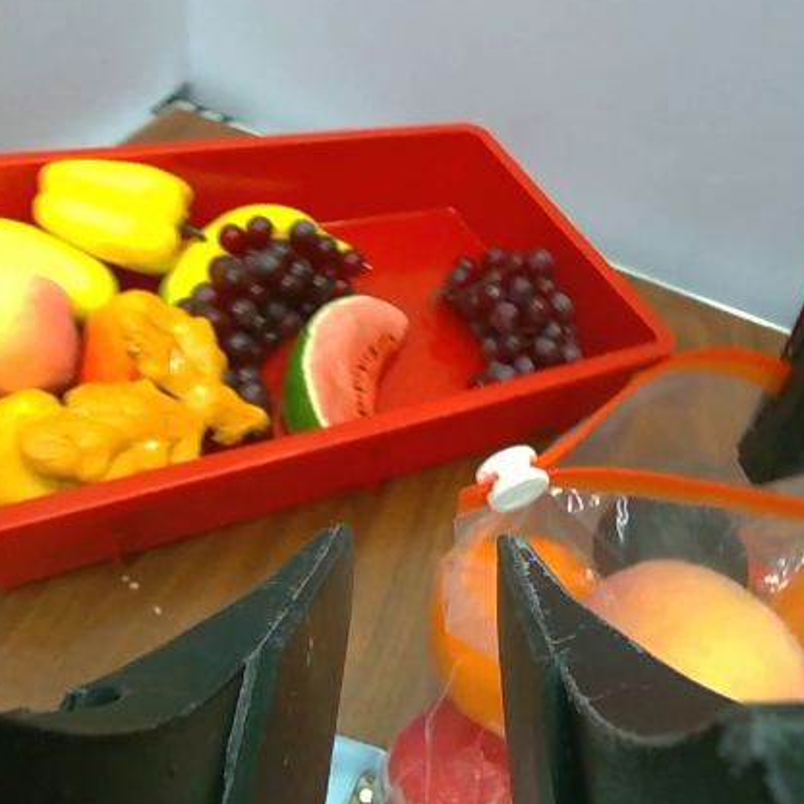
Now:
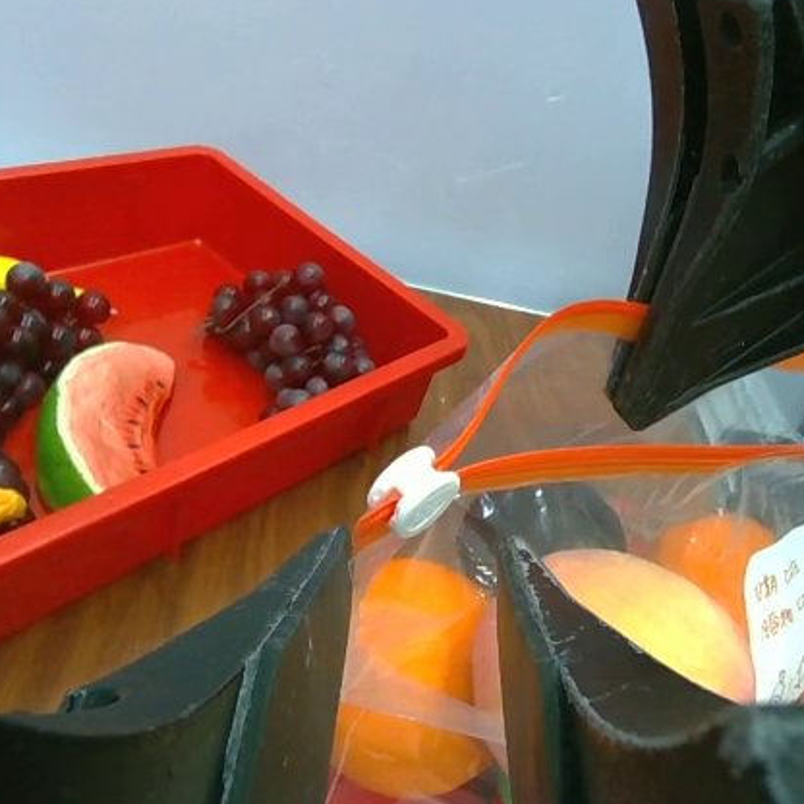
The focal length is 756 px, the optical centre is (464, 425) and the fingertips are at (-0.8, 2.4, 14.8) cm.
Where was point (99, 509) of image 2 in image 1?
[319, 441]
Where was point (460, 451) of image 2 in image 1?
[560, 455]
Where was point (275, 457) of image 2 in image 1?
[473, 423]
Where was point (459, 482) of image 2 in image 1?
[548, 480]
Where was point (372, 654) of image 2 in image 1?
[476, 599]
